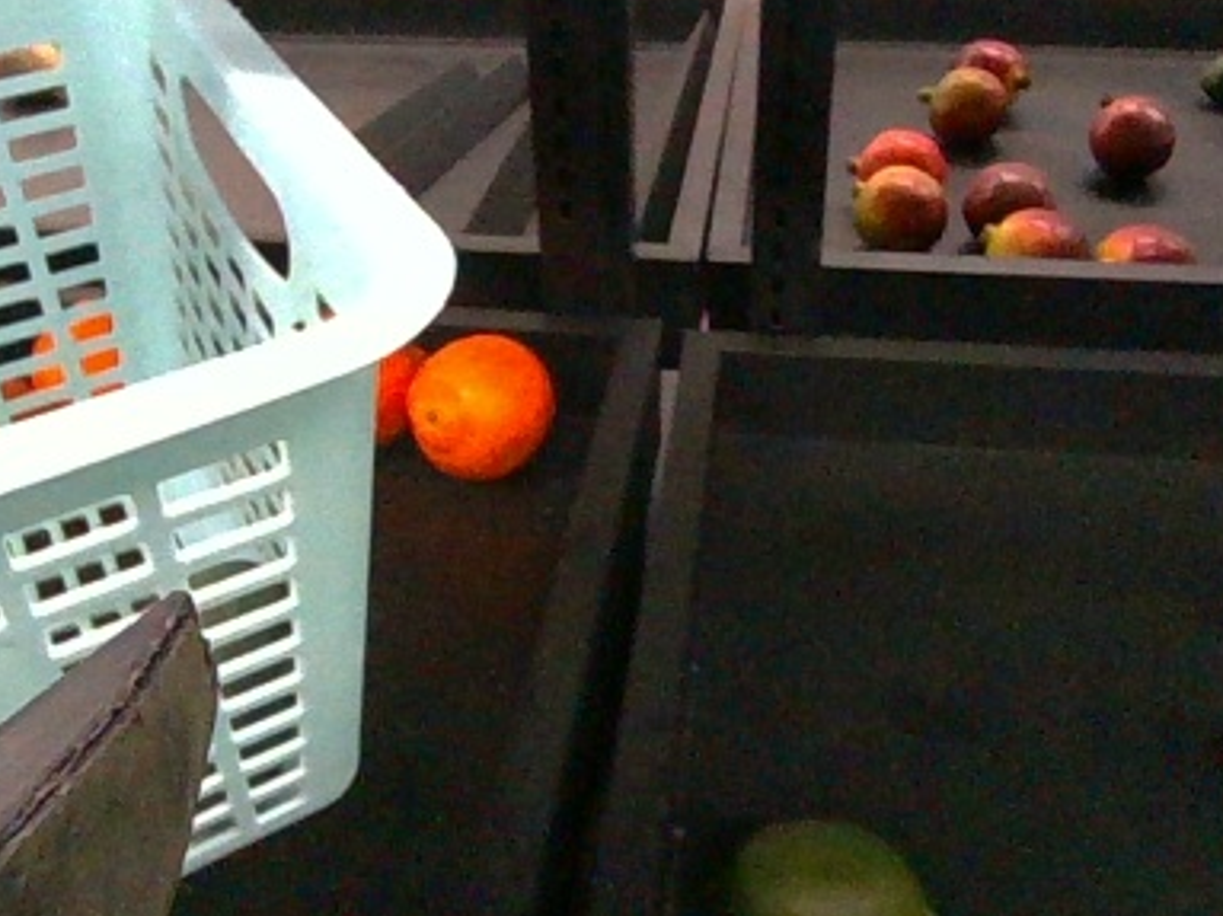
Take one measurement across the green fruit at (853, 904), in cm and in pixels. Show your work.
Real size ~ 8.2 cm
Edge pixels: (729, 904), (930, 904)
Size in the image = 930 - 729 = 201 px
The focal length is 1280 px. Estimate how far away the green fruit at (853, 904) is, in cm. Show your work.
Depth = focal length * real size / size in the image = 1280 * 8.2 / 201 = 52.2 cm
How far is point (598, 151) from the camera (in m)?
0.763
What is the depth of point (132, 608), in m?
0.290
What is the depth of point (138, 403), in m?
0.247
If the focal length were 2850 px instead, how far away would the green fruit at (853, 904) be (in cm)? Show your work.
Depth = focal length * real size / size in the image = 2850 * 8.2 / 201 = 116.3 cm
